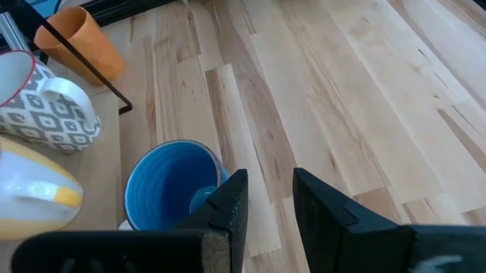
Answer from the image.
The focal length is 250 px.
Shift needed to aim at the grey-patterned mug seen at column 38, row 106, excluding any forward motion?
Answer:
Go 0.213 metres left and 0.001 metres up.
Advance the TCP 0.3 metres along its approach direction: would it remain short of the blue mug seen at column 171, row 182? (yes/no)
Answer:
No.
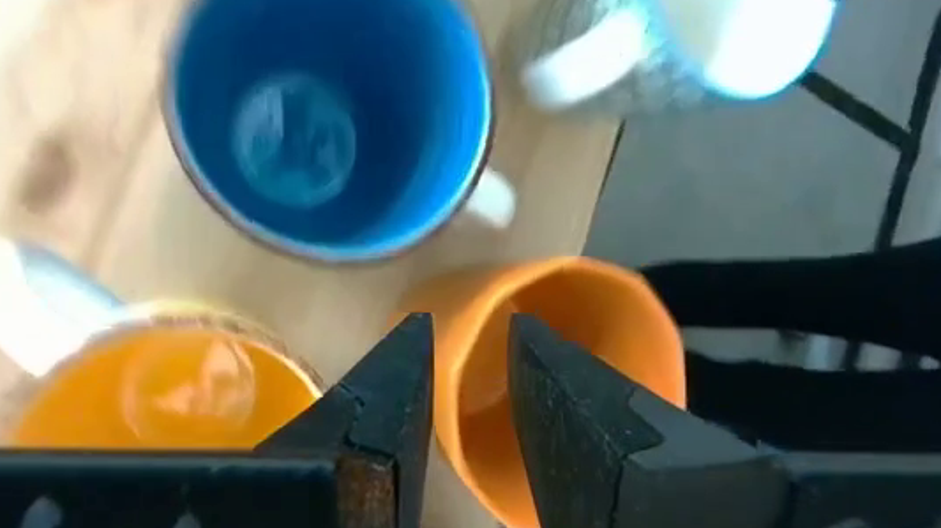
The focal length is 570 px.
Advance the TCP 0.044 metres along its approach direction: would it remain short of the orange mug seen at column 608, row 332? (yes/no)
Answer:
Yes.
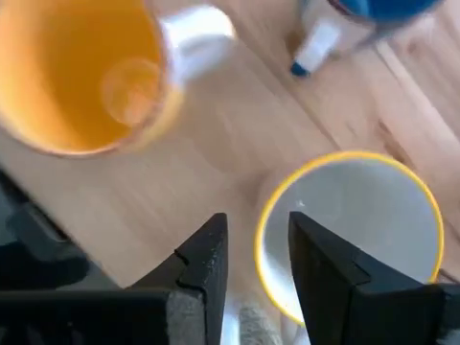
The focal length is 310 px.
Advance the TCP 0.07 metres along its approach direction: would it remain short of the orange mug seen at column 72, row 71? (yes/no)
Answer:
Yes.
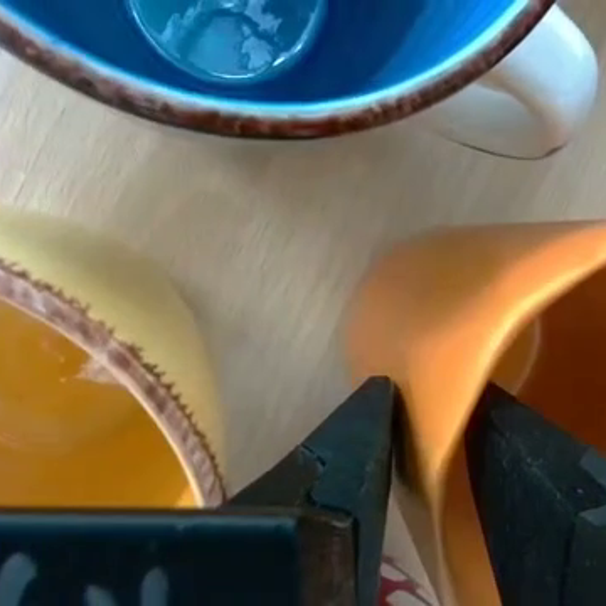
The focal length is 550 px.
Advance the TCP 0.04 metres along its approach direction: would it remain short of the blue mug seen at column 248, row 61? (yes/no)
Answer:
Yes.
